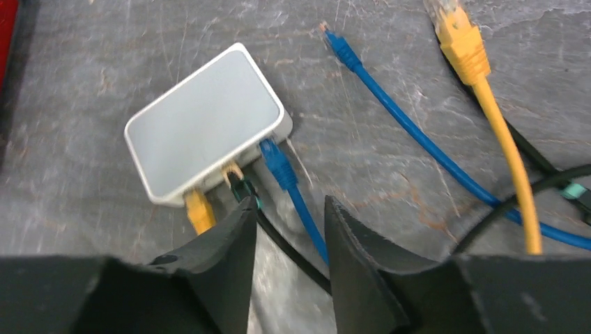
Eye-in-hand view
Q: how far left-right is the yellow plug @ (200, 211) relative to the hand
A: 5.8 centimetres left
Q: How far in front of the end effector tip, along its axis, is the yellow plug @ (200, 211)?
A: 1.7 centimetres
